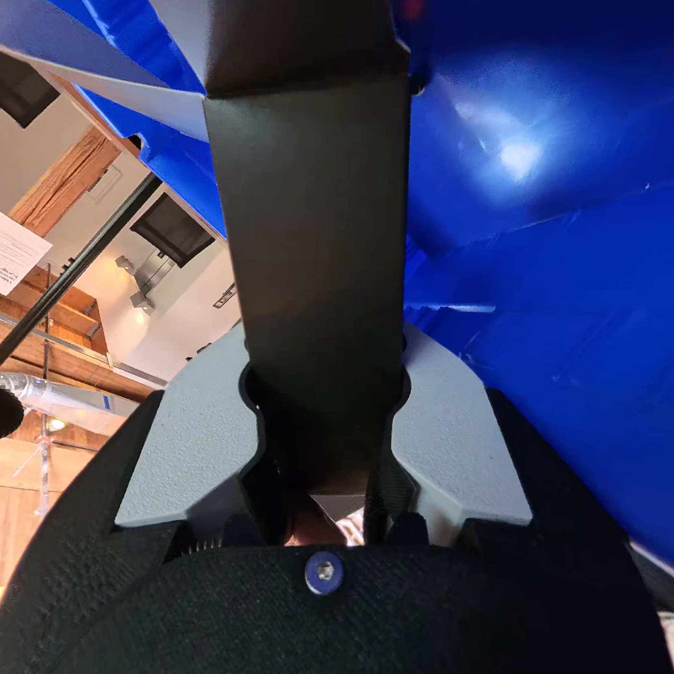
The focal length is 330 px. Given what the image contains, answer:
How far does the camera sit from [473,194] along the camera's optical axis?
17.4cm

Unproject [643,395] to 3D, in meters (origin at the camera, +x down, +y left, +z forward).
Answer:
(0.013, -0.068, 0.074)

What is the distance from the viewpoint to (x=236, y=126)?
0.234 ft

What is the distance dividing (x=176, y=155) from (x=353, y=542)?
0.433 m

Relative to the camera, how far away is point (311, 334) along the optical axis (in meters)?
0.090

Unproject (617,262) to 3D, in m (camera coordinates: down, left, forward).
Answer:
(-0.023, -0.087, 0.105)

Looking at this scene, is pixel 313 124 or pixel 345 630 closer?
pixel 345 630

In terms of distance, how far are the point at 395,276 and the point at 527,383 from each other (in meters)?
0.057

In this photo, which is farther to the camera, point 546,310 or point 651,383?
point 546,310

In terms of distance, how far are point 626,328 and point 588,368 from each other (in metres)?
0.014

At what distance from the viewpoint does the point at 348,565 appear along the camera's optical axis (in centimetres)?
4.9

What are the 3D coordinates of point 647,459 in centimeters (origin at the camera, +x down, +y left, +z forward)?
(2.5, -6.3, 6.7)

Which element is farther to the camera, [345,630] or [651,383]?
[651,383]

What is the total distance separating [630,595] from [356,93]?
0.100 metres

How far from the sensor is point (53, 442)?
3.224 metres

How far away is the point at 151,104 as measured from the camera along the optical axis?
0.090 metres

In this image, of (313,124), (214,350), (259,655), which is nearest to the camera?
(259,655)

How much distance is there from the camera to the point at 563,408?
8.8cm

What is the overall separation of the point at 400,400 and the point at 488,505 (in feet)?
0.131

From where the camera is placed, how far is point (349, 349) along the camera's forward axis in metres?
0.092

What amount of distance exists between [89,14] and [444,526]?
21.2cm

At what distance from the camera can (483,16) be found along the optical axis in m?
0.110

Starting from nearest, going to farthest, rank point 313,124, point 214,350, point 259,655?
point 259,655, point 313,124, point 214,350
